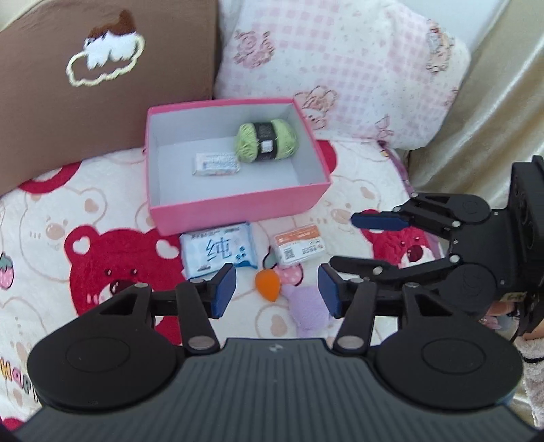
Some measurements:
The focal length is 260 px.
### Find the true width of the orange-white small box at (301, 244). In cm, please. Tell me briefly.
Close to 5.9cm.

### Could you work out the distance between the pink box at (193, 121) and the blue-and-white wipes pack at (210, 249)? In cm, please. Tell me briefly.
25.3cm

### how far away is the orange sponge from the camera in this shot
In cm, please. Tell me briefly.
The depth is 40.1cm.

